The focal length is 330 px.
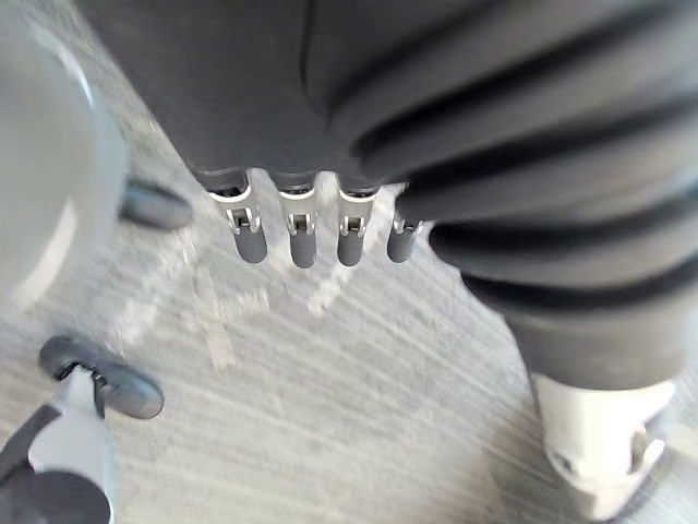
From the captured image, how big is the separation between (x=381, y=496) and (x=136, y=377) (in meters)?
0.666

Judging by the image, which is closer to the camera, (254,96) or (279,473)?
(254,96)

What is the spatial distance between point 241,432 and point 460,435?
0.593m

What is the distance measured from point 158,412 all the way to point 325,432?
344mm

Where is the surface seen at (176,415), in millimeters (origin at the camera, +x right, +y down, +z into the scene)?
(-347, 270, 623)

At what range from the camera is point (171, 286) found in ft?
1.876

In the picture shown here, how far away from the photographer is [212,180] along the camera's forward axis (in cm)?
9.8

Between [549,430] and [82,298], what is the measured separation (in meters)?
0.662

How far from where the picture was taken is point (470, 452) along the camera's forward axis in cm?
96.3

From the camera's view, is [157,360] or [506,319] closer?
[506,319]

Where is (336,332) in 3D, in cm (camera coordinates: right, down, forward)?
(-4.9, 12.8, 70.0)

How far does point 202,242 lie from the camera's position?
0.572m

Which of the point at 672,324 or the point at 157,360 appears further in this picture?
the point at 157,360

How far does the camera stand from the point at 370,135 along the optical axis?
0.064m

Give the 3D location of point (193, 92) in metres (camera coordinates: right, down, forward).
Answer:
(-0.033, -0.036, 0.066)

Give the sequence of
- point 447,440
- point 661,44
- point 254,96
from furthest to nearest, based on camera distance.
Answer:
point 447,440
point 254,96
point 661,44

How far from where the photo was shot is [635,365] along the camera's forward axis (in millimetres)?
67

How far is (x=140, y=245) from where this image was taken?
54.1 centimetres

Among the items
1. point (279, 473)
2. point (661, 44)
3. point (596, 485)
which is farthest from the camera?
point (279, 473)

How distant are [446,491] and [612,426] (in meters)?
1.087

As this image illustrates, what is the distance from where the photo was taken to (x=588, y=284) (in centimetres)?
5.9

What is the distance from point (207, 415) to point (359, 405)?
0.321m

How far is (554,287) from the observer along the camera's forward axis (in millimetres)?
64
